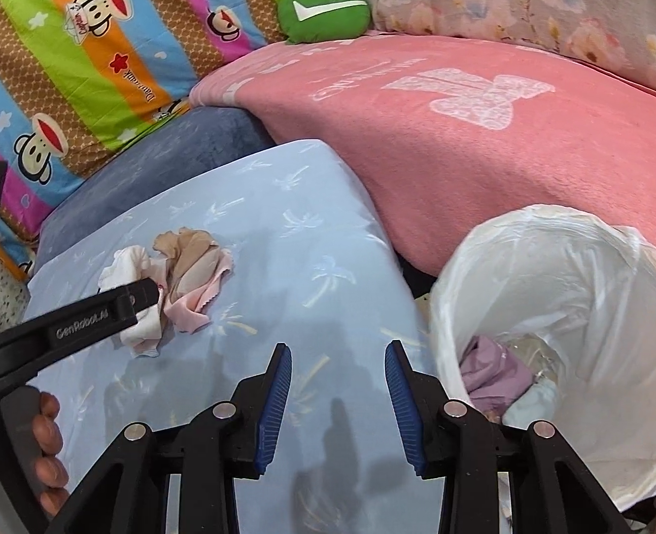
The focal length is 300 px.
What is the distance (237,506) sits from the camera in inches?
5.63

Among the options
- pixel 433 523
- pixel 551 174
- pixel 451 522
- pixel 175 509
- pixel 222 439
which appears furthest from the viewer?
pixel 551 174

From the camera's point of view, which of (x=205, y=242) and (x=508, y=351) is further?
(x=508, y=351)

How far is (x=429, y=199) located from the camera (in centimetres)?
36.6

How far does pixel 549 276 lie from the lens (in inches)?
10.07

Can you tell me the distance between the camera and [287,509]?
0.139 metres

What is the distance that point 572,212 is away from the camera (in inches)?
8.02

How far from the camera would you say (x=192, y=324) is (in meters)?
0.238

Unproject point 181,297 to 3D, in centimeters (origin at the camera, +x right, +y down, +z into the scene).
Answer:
(-12.8, 2.6, 24.3)

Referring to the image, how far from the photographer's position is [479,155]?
0.907 feet

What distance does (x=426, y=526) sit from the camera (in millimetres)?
116

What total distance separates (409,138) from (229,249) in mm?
243

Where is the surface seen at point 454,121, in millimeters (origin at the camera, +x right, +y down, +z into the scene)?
(143, -168, 301)

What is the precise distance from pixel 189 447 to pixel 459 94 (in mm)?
462

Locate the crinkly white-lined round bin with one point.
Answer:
(651, 303)

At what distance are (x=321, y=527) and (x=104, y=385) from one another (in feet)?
0.790

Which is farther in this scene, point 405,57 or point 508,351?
point 405,57

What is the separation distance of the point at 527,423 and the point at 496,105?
38.9 cm
